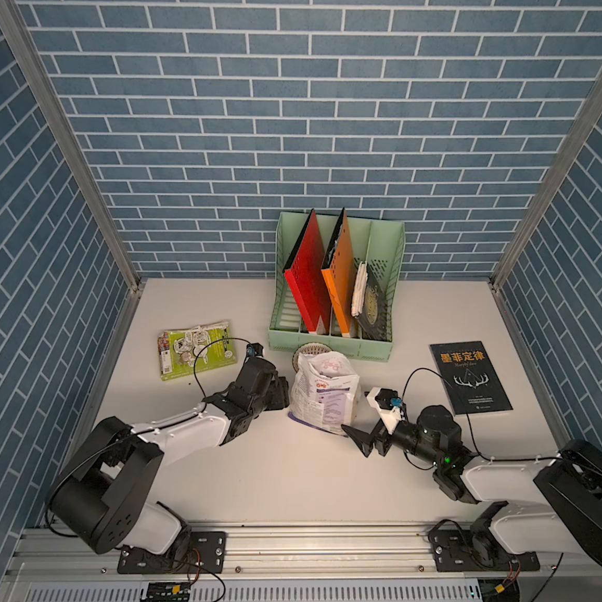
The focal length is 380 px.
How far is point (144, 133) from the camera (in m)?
0.91
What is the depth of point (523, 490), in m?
0.54
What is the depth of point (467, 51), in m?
0.78
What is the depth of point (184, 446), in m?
0.55
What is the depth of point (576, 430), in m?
0.94
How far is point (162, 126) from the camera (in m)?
0.89
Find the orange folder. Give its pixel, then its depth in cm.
(341, 277), 93.5 cm
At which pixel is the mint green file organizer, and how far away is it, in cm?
(381, 241), 105.0 cm
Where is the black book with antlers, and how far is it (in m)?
(472, 385), 0.985 m
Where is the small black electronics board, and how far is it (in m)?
(174, 590), 0.728 m
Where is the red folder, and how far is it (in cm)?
(307, 280), 86.4 cm
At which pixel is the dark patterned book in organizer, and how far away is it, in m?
(374, 323), 0.995 m
